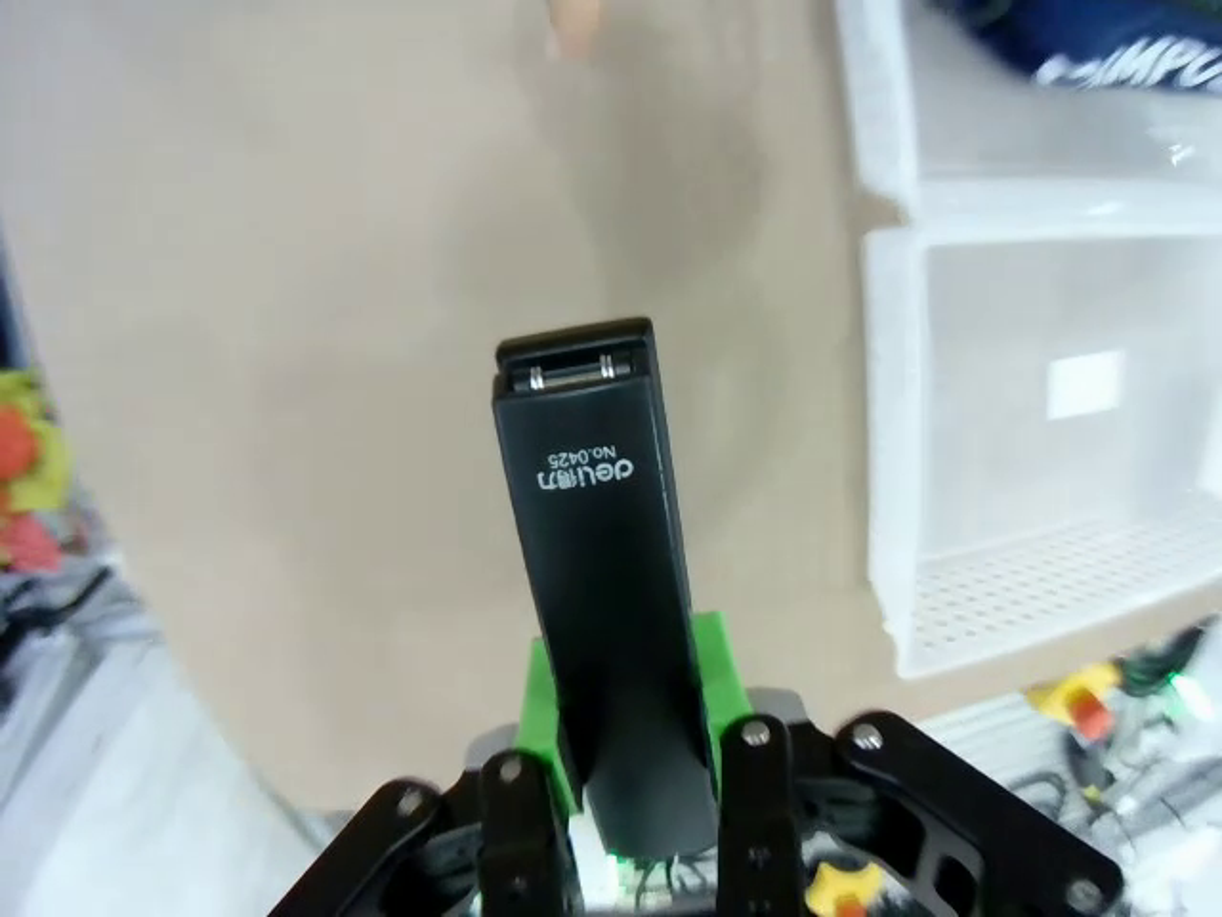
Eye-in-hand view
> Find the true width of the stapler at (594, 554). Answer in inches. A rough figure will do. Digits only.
1
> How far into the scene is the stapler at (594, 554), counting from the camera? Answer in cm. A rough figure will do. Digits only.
12
